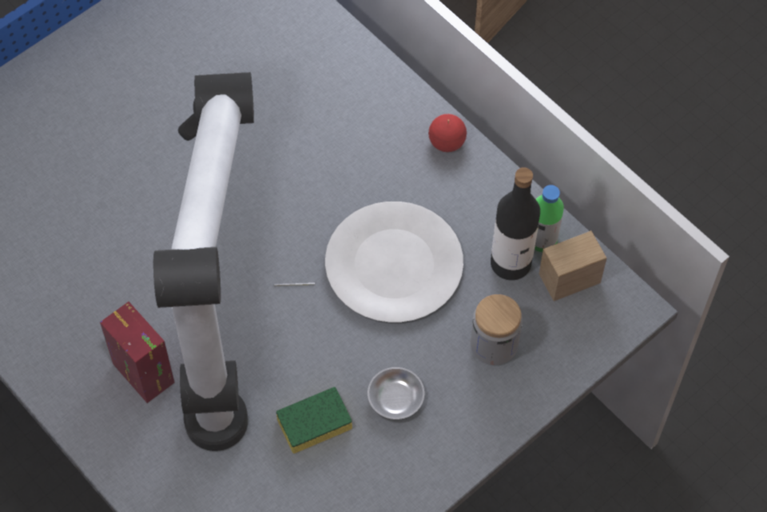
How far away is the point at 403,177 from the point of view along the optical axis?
3133 millimetres

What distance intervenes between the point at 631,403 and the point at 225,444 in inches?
43.76

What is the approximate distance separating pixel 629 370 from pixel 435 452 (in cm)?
78.0

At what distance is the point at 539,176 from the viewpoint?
10.761ft

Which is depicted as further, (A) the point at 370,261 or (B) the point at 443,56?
(B) the point at 443,56

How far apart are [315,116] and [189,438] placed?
705 millimetres

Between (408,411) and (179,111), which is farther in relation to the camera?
(179,111)

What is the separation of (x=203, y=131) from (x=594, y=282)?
81.2 centimetres

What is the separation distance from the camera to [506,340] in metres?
2.855

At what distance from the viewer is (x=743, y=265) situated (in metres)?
3.896

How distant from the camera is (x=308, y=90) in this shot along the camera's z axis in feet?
10.593

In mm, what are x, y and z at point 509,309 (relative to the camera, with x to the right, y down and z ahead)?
(218, 92, 2862)

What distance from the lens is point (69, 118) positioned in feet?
10.480

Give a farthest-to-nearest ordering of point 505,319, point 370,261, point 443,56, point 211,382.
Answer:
1. point 443,56
2. point 370,261
3. point 505,319
4. point 211,382

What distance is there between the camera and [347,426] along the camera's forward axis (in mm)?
2859

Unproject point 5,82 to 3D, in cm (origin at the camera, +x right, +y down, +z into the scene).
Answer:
(-73.7, -33.8, 323.4)

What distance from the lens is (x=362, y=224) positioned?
10.069ft
